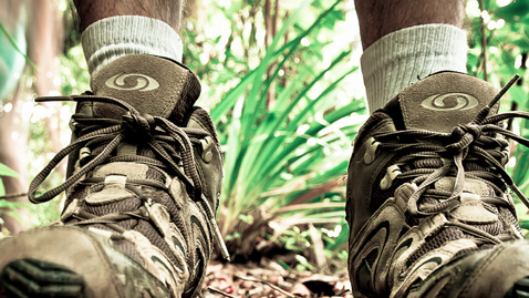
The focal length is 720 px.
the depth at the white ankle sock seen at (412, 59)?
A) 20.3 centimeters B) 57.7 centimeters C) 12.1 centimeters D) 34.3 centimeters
B
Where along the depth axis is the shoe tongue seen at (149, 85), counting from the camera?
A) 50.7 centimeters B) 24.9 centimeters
A
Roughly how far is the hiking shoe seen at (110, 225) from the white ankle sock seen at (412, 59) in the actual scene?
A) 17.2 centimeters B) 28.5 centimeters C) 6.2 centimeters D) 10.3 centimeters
B
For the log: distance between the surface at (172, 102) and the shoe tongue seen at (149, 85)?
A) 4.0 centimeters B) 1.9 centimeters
B
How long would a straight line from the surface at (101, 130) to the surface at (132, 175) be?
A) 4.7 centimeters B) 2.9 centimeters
A
